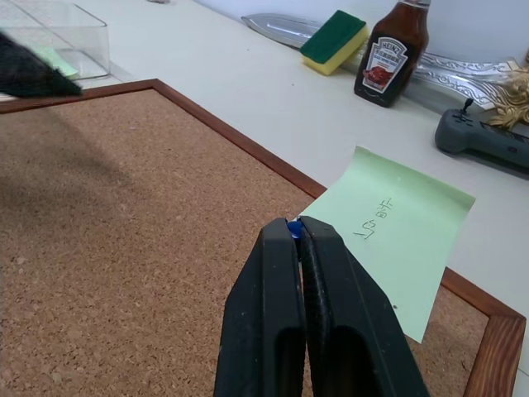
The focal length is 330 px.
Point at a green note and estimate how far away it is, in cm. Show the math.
Position in the image: (397, 218)
Edges: (307, 209), (444, 267)
Span in the image = sqrt((444 - 307)**2 + (267 - 209)**2) = 149 px
Actual span ~ 6.1 cm
Depth = focal length * actual span / span in the image = 330 * 6.1 / 149 = 13.5 cm
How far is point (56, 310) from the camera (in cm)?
14.7
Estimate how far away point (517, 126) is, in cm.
42.3
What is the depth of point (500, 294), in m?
0.222
